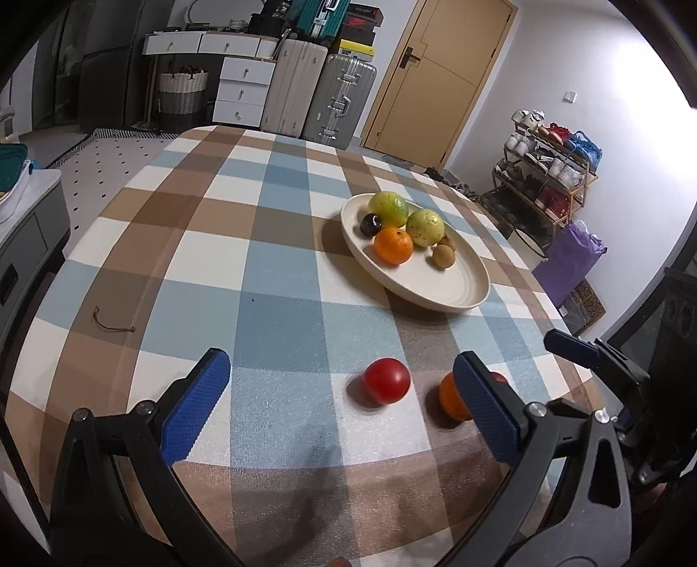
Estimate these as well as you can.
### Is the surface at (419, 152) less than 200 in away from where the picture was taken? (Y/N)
Y

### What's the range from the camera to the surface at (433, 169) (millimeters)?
about 2190 mm

